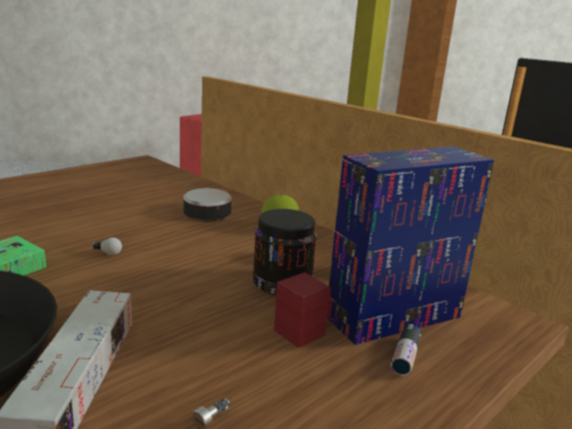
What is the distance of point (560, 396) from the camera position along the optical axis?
87.8cm

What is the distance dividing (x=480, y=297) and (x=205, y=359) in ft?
1.27

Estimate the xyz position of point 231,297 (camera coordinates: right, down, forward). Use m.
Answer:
(-0.069, 0.106, 0.681)

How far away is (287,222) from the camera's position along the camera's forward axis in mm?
678

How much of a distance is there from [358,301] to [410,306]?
76 millimetres

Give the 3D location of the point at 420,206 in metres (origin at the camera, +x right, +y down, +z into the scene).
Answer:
(0.142, -0.009, 0.574)

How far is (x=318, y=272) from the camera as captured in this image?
76.5cm

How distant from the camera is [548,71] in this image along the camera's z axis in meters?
1.85

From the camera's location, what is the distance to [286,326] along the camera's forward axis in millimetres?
597

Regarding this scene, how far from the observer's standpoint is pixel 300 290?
0.58m

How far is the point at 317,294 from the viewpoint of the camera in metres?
0.58

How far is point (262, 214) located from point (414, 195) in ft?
0.69

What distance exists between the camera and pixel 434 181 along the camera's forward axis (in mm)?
571

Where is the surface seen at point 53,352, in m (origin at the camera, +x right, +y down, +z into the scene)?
(-0.213, 0.127, 0.483)

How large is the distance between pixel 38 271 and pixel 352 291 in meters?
0.42

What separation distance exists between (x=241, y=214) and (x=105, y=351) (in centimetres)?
47.0

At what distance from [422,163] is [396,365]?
211mm

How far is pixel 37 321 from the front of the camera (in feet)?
1.86
